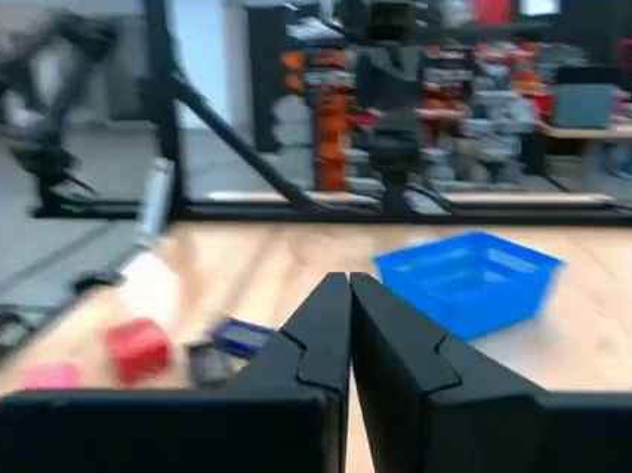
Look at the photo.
How far must the fingertips go to be at the basket at pixel (502, 287)?
Answer: 358 millimeters.
Left or right: which way must the jaws travel to line up with the red plug block at pixel (138, 340)?
Answer: Left.
How far ahead of your fingertips is the red plug block at pixel (138, 340), counting only the way the gripper faces?
Answer: 244 millimeters.
